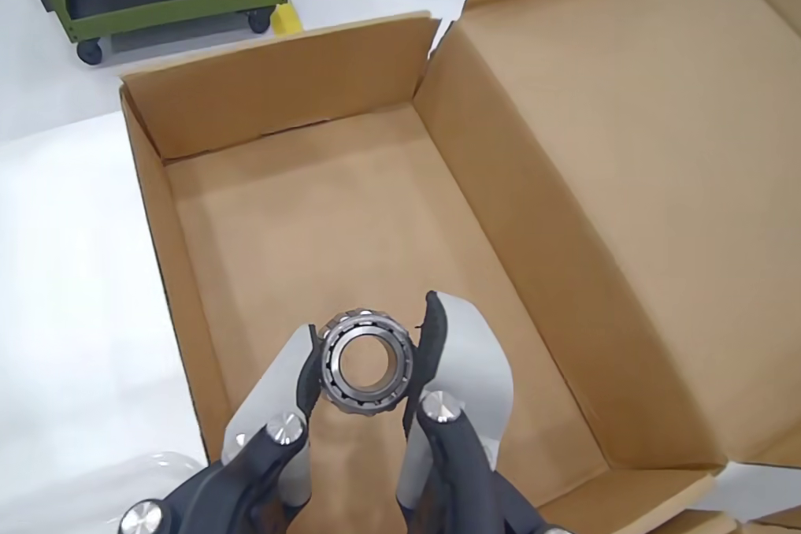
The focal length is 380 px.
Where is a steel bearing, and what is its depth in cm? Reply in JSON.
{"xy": [367, 400], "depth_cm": 12.2}
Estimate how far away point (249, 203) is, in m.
0.258
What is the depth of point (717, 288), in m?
0.171
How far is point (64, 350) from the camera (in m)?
0.230
